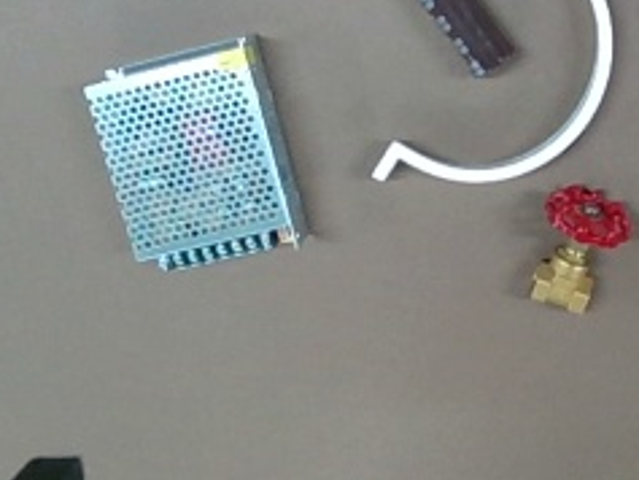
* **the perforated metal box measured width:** 11 cm.
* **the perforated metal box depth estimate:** 62 cm.
